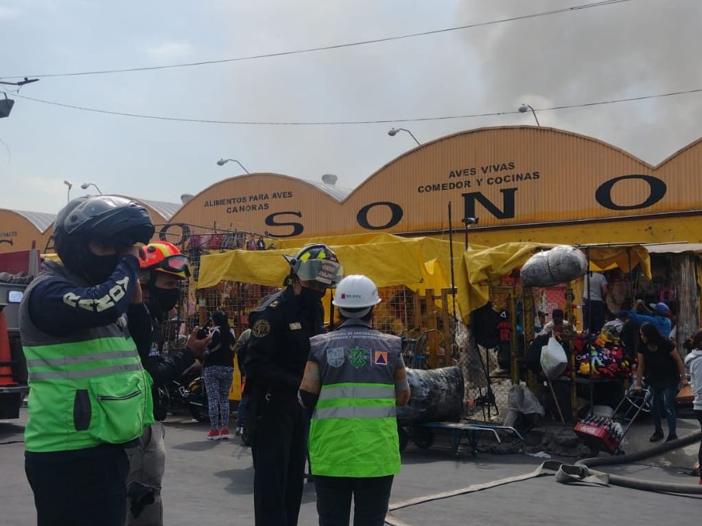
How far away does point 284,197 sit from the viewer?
30.2 meters

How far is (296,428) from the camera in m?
4.88

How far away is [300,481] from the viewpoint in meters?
4.88

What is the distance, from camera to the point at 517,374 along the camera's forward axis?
37.0 feet

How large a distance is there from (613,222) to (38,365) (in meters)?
21.5

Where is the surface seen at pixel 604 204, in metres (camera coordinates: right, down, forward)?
(7.47, -1.72, 22.72)

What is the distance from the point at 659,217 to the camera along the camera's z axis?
21840mm

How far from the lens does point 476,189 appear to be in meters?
25.1

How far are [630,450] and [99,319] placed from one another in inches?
356

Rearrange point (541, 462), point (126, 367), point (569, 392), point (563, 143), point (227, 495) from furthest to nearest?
point (563, 143) > point (569, 392) > point (541, 462) > point (227, 495) > point (126, 367)

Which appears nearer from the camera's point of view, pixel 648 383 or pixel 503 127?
pixel 648 383

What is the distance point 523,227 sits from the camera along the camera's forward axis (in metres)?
24.2

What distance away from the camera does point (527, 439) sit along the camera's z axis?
10.5 m

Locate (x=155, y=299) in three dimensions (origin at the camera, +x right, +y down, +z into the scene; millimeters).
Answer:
(-1129, 210, 4458)

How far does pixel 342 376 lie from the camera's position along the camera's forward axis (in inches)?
163

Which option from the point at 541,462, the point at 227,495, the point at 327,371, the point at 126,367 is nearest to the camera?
the point at 126,367

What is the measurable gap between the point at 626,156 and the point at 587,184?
136 centimetres

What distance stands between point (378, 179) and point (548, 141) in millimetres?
6287

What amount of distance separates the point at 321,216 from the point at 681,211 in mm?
12775

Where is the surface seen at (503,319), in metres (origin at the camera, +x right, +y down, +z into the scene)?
(2.30, 0.85, 11.66)

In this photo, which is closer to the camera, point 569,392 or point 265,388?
point 265,388

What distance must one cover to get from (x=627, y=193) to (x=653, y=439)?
13259mm
